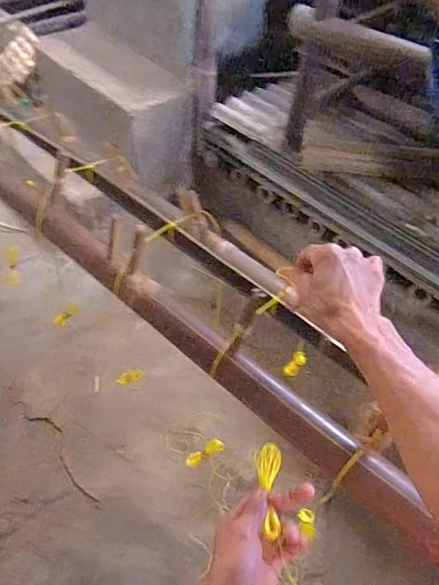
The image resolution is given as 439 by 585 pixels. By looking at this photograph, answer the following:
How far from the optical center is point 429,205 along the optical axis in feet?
4.36

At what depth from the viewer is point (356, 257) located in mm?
416

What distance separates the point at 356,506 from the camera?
1.19 metres

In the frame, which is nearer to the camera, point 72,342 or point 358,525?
point 358,525

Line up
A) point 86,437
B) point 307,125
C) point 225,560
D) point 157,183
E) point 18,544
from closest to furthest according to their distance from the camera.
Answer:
1. point 225,560
2. point 18,544
3. point 86,437
4. point 307,125
5. point 157,183

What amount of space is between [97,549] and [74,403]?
454 mm

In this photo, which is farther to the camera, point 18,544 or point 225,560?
point 18,544

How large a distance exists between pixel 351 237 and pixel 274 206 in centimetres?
33.1

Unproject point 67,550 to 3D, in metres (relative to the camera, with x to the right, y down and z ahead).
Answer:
(-0.416, 0.708, 1.146)

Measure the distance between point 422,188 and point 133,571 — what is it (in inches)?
53.23

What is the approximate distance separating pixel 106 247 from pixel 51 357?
1.04 meters

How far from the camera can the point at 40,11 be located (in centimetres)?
234.0

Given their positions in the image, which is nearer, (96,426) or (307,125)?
(96,426)

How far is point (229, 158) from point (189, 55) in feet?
1.29

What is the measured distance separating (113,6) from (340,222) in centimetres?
141.4

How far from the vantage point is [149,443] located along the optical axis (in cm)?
133.4

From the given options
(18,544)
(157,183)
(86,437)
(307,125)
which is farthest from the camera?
(157,183)

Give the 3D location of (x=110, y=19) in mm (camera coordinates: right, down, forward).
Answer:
(-480, -1190, 2079)

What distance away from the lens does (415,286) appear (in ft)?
4.66

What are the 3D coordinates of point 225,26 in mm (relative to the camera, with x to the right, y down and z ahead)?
(19, -939, 1692)

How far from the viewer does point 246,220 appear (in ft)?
6.09

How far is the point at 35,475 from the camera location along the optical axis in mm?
1267

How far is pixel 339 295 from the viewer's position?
0.39 meters
